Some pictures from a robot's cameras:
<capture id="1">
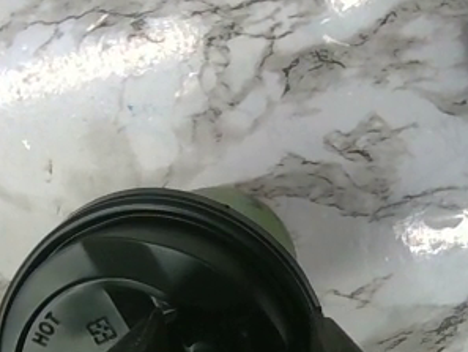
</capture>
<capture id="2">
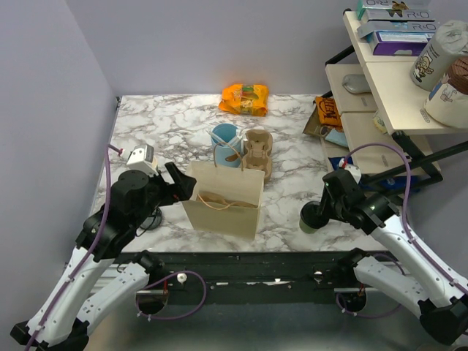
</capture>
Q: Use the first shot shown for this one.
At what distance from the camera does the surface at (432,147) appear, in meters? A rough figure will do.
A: 0.25m.
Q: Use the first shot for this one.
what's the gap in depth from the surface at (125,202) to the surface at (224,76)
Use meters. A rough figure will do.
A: 0.10m.
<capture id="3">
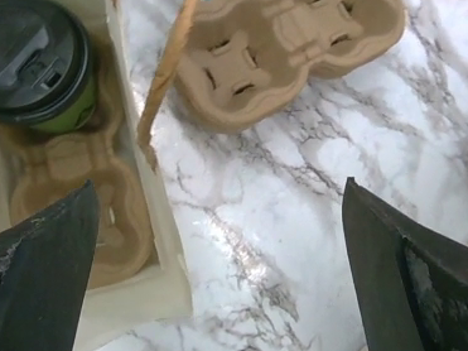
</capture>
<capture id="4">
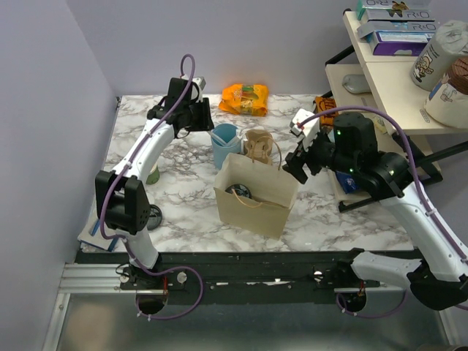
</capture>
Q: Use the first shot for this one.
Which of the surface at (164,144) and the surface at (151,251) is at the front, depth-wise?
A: The surface at (151,251).
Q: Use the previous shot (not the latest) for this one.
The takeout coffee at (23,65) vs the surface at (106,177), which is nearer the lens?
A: The takeout coffee at (23,65).
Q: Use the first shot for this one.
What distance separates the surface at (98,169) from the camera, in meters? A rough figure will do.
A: 0.27m.
